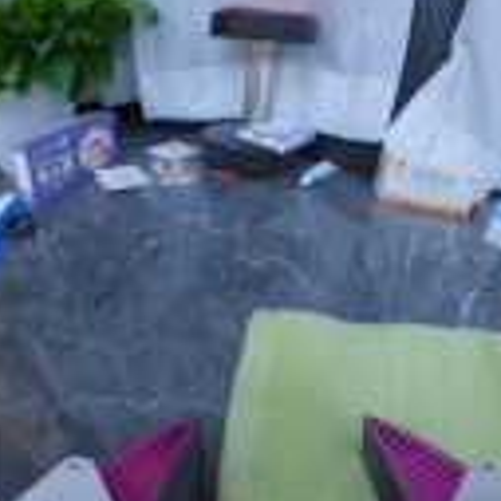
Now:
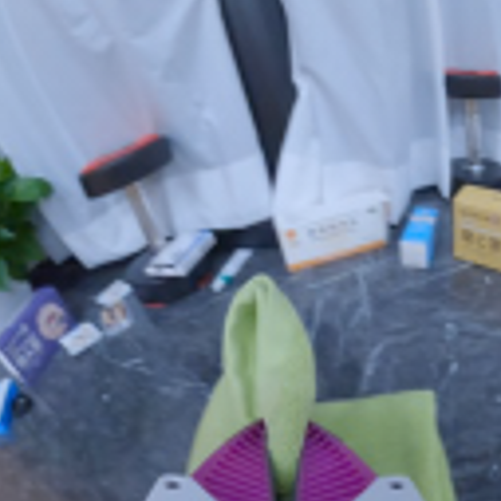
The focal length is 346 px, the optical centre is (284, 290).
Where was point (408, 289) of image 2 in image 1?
[489, 260]
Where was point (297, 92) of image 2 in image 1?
[452, 53]
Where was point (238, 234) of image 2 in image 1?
[336, 146]
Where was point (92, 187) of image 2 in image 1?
[226, 24]
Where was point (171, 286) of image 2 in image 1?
[259, 159]
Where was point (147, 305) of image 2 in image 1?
[215, 172]
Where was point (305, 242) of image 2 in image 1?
[408, 178]
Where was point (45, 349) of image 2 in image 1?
[75, 174]
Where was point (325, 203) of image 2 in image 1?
[432, 154]
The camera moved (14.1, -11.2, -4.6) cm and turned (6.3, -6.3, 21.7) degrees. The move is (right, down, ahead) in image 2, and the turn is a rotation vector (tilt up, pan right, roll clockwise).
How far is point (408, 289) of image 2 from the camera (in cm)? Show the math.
Match in image 1: (489, 260)
Lens distortion: too large to triangulate
Estimated depth ≈ 45.3 cm
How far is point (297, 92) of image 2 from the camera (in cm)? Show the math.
Match in image 1: (452, 53)
Lens distortion: too large to triangulate
Estimated depth ≈ 47.0 cm
